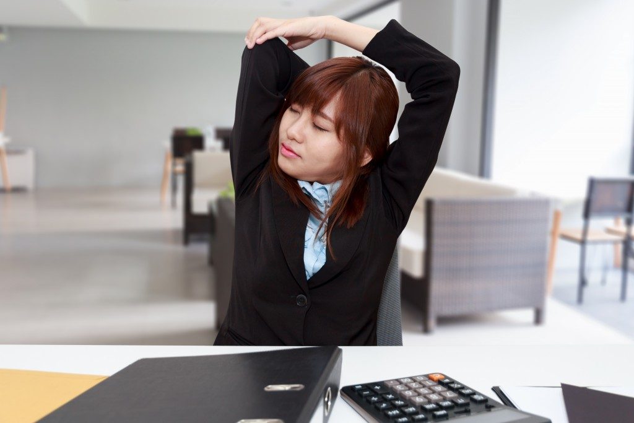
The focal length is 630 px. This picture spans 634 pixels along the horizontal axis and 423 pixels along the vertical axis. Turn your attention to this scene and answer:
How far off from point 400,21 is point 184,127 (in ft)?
16.5

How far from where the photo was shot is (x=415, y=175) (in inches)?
41.4

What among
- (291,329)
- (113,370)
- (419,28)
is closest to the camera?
(113,370)

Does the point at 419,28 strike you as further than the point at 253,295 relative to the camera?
Yes

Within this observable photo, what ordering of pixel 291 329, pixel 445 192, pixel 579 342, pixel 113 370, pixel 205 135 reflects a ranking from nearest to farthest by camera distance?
pixel 113 370 < pixel 291 329 < pixel 579 342 < pixel 445 192 < pixel 205 135

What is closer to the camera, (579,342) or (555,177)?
(579,342)

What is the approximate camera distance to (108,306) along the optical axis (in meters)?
3.84

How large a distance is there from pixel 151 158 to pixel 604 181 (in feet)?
27.3

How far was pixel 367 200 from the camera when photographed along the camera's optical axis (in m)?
1.06

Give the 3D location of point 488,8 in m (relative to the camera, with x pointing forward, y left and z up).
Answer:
(5.02, -1.37, 1.63)

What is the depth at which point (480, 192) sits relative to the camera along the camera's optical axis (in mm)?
3957

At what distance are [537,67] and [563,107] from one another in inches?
15.1

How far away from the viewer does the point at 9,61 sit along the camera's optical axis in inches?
395

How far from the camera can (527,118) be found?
5137 millimetres

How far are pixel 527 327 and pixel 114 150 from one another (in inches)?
338

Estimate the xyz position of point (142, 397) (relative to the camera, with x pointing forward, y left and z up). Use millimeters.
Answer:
(577, 161, -171)

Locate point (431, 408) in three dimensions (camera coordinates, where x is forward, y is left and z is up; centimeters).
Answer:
(63, -12, -20)

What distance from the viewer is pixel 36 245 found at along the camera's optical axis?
18.3 feet

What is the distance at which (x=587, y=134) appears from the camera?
5000mm

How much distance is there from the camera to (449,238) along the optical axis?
3.34 meters

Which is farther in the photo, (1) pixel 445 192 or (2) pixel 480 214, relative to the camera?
(1) pixel 445 192

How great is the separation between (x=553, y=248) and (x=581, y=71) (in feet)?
5.07

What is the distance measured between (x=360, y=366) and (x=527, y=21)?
191 inches
